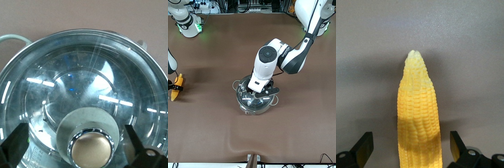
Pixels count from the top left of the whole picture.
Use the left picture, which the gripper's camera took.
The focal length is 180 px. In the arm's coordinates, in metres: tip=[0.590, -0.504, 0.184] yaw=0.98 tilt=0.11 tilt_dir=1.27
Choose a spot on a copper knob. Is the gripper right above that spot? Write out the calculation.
Copper knob: at (91, 150)
Going straight down, the gripper lands at: (76, 135)
Offset right in the picture: about 0.013 m
Offset up in the picture: about -0.013 m
Picture right, in the arm's axes = (cos(yaw), sin(yaw)) = (cos(0.98), sin(0.98)) = (0.557, 0.830)
Picture up, in the arm's axes = (-sin(yaw), cos(yaw)) = (-0.830, 0.557)
Move = offset right * picture right + offset up * picture up = 0.013 * (0.557, 0.830) + (-0.013) * (-0.830, 0.557) = (0.018, 0.004) m
Goal = tip + move = (0.590, -0.504) + (0.018, 0.004) = (0.608, -0.500) m
Distance to move = sqrt(0.018^2 + 0.004^2) = 0.018 m
Lined up (within 0.02 m)? 0.018 < 0.02, so yes
